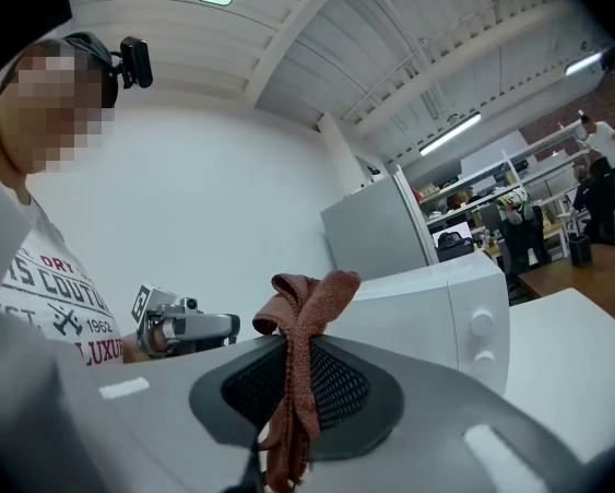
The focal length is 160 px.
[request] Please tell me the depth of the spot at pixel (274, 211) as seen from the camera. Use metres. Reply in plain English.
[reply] The range from the camera to the spot at pixel (274, 211) is 1.039 metres.
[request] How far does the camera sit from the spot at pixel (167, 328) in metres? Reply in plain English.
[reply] The range from the camera to the spot at pixel (167, 328) is 0.153 metres.
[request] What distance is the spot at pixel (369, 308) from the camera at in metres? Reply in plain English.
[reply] The camera sees the spot at pixel (369, 308) at a depth of 0.347 metres.
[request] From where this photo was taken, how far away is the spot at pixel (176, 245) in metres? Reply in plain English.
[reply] In this image, the depth of the spot at pixel (176, 245) is roughly 0.639 metres.
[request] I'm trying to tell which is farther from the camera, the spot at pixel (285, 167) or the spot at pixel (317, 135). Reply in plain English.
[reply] When the spot at pixel (285, 167) and the spot at pixel (317, 135) are compared by camera distance, the farther is the spot at pixel (317, 135).
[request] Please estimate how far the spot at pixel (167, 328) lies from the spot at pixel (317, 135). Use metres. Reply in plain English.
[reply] As the crow flies, the spot at pixel (167, 328) to the spot at pixel (317, 135) is 2.200 metres.
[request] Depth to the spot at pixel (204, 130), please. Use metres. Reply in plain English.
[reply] The distance between the camera and the spot at pixel (204, 130) comes out to 0.911 metres.
